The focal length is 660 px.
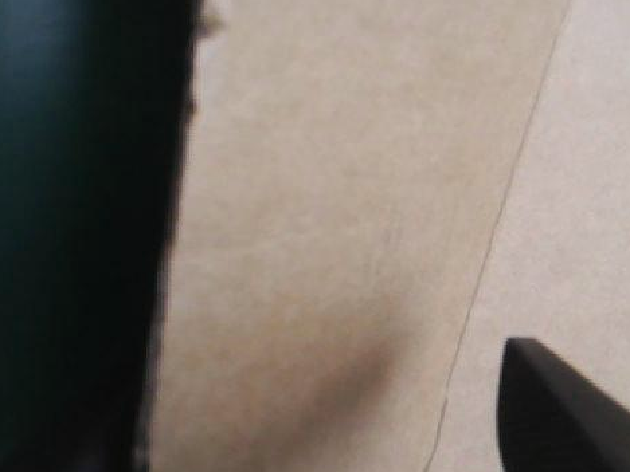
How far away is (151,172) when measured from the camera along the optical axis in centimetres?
12.0

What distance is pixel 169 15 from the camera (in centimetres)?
11.2

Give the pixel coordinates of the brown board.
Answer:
(349, 197)

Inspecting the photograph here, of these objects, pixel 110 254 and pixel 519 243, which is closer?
pixel 110 254

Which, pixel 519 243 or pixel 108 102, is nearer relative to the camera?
pixel 108 102

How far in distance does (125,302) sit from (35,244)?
20mm

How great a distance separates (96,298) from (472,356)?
0.10 metres

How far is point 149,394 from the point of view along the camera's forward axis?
10.2 centimetres

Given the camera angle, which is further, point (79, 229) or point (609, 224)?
point (609, 224)

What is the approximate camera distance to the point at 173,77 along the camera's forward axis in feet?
0.38

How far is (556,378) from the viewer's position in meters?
0.10

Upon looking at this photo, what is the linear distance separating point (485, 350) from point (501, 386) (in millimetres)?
69

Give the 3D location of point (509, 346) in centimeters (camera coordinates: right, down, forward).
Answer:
(3.3, 1.9, 11.3)

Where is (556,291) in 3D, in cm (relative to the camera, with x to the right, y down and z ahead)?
(7.0, 1.6, 19.1)

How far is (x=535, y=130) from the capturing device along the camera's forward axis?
157 millimetres

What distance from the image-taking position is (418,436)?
18.0 cm

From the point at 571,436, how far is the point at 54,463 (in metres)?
0.07

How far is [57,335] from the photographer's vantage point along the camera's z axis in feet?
0.41
